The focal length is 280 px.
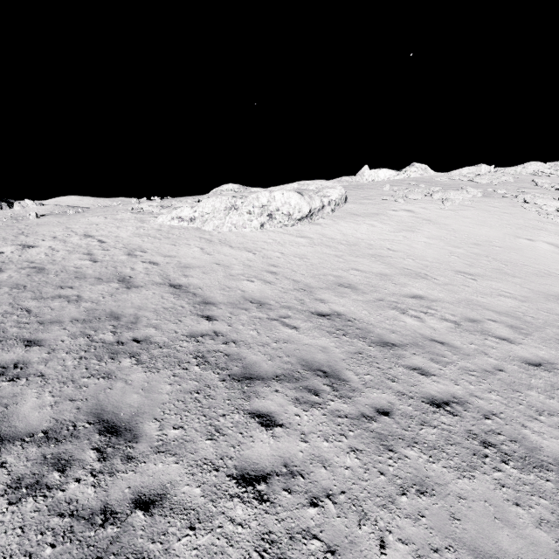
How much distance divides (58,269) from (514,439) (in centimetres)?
1581

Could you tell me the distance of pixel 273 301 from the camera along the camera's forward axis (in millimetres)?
9922

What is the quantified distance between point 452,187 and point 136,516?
3508 centimetres

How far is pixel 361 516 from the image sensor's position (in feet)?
11.8

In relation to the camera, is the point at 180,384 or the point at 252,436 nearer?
the point at 252,436

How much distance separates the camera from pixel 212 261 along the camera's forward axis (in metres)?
13.8

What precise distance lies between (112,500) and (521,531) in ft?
17.1

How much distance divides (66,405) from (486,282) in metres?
15.6

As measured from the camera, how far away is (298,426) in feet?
15.8

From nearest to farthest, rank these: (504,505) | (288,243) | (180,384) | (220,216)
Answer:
(504,505)
(180,384)
(288,243)
(220,216)

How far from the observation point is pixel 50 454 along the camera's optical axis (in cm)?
394

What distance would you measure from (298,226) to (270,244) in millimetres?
3932

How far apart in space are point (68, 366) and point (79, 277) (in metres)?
6.74

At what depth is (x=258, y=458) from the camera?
4.20 m

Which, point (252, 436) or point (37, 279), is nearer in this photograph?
point (252, 436)

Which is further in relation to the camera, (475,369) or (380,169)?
(380,169)

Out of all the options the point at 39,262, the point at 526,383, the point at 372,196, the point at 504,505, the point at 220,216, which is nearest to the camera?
the point at 504,505

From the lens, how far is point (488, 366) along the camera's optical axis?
287 inches

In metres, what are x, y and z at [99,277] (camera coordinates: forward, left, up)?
(11.27, 7.27, 0.09)

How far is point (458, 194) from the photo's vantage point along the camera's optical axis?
25078 millimetres

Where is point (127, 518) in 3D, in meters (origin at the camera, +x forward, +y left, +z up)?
(3.31, 1.81, -2.83)

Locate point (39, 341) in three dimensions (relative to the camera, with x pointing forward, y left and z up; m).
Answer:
(6.62, 5.68, -1.46)

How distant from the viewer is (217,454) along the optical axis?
419 cm
